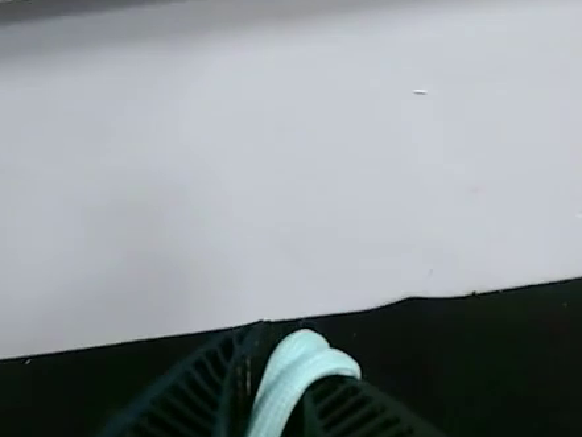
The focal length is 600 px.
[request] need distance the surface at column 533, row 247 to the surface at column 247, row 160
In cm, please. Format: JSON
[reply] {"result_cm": 22.3}
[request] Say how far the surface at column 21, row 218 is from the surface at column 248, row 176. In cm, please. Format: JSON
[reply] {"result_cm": 16.6}
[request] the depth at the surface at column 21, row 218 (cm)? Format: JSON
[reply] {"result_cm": 44.0}
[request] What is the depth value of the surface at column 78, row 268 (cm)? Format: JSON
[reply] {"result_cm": 44.8}
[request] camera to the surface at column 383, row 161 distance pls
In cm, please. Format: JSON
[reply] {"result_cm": 43.7}
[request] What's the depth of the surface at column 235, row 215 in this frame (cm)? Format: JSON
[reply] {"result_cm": 44.0}
